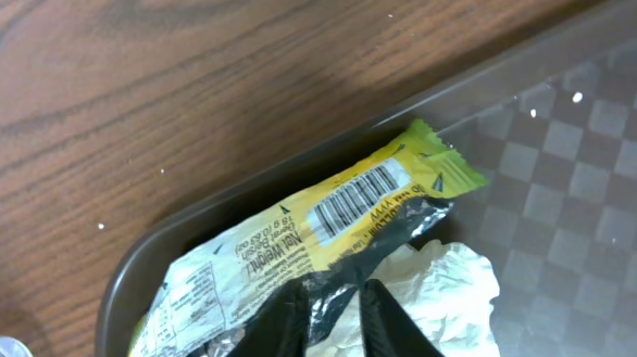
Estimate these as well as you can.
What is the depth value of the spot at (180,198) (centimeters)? About 15.6 centimeters.
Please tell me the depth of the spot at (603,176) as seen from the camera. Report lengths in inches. About 4.8 inches.
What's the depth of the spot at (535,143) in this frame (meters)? About 0.129 meters.
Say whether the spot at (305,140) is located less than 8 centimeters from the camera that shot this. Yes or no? No.
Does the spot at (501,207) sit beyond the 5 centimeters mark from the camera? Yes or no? Yes.
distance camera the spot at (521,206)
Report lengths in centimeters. About 12.7 centimeters.
